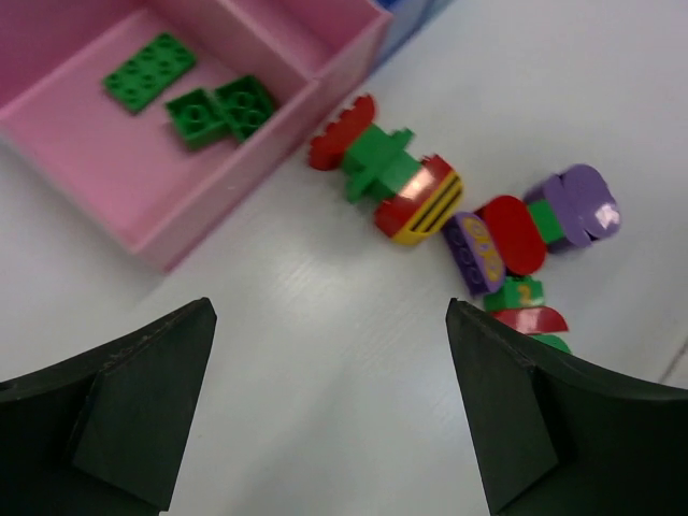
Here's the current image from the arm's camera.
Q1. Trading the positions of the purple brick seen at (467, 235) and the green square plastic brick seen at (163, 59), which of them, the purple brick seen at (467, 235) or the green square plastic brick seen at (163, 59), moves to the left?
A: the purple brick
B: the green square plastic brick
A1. A: the purple brick

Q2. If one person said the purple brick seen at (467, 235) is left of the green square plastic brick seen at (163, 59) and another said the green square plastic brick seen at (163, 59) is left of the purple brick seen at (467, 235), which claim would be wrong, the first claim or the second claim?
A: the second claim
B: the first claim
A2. B: the first claim

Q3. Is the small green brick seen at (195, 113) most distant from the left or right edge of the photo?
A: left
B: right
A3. B: right

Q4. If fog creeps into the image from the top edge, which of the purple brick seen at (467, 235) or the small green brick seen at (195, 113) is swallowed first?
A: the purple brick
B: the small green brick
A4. B: the small green brick

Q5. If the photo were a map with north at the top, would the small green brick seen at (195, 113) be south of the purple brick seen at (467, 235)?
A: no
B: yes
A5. A: no

